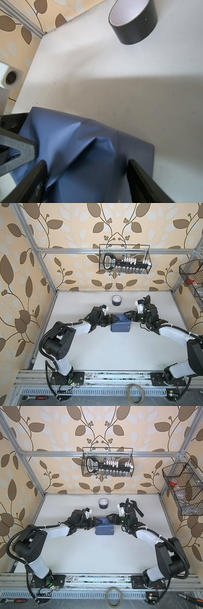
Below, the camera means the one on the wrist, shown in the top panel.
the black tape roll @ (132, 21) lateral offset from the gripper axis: right by 8.2 cm
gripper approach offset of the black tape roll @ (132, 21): 17.6 cm
